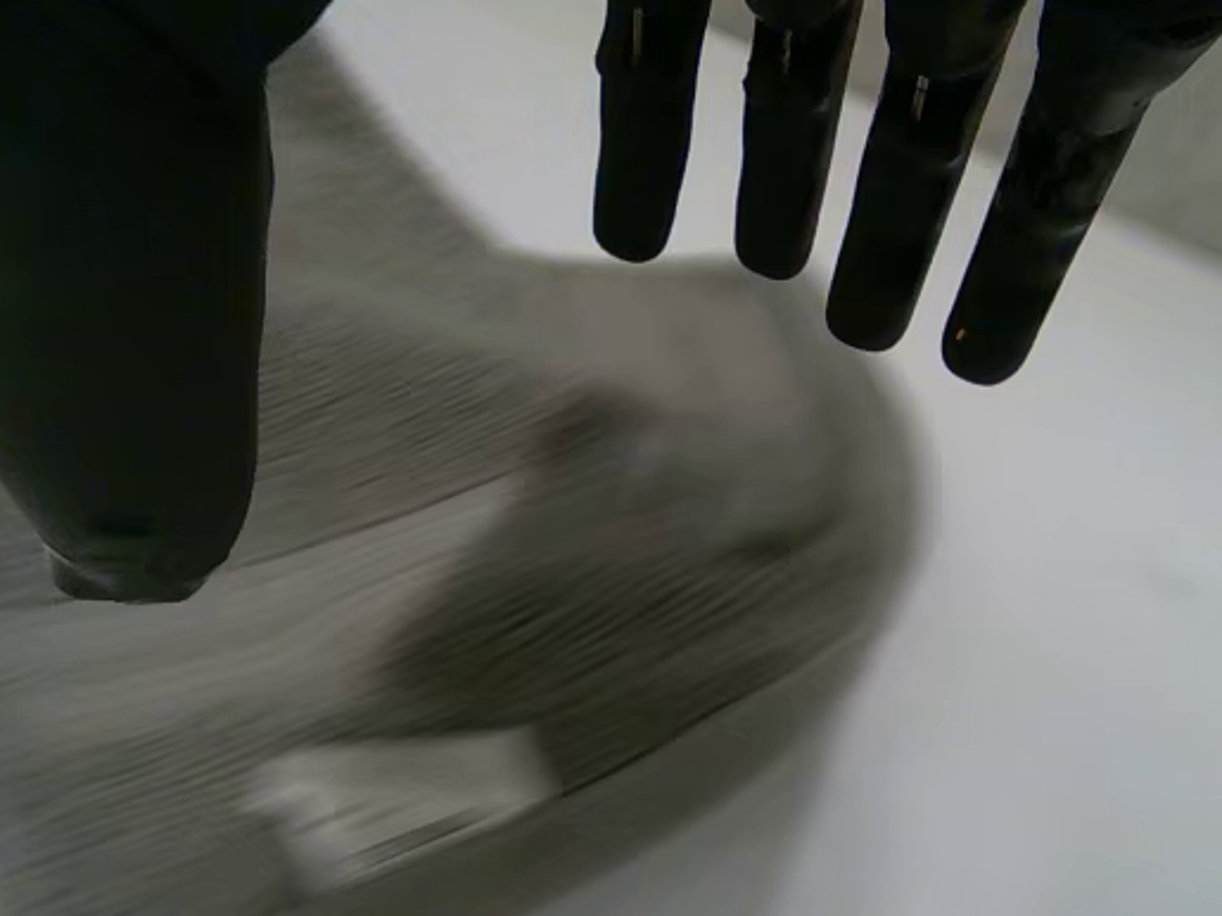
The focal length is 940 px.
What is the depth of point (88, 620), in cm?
20.1
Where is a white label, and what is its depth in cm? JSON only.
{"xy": [390, 803], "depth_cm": 19.1}
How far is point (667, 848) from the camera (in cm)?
20.1
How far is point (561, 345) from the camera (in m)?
0.322
